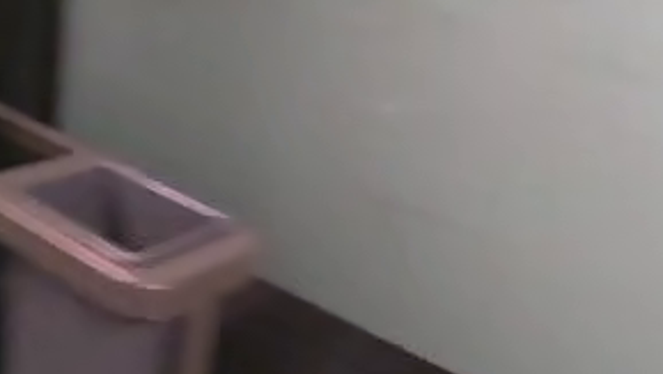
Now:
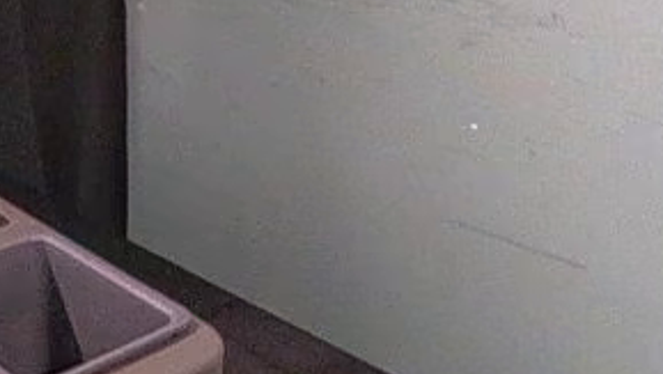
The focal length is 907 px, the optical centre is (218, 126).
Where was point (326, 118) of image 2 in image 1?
[254, 93]
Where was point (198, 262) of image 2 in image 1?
hidden
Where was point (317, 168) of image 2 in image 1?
[243, 138]
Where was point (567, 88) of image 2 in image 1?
[466, 75]
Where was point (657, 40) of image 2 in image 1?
[541, 38]
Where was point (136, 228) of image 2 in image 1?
hidden
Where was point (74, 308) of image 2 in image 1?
[134, 214]
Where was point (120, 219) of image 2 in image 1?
hidden
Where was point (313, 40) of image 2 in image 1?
[245, 22]
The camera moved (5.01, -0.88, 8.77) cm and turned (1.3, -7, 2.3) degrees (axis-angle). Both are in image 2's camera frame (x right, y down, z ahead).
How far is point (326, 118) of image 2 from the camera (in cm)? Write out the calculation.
Same point in image 1: (254, 93)
Lens distortion: small
Corrected for the turn = (254, 93) rotated by (-1.3, 7, -2.3) degrees = (365, 110)
Shift in x = 365 − 326 = 39 px
Pixels from centre = 365 − 218 = 147 px
Depth = (focal length × move right − pixels from centre × move ahead) / shift = (907 × 5.01 − 147 × 8.77) / 39 = (4544.07 − 1289.19) / 39 = 3254.88 / 39 = 83.5 cm
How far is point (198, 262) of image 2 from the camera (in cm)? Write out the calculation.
Same point in image 1: hidden, so can't triangulate
Depth by eye ≈ 101.8 cm
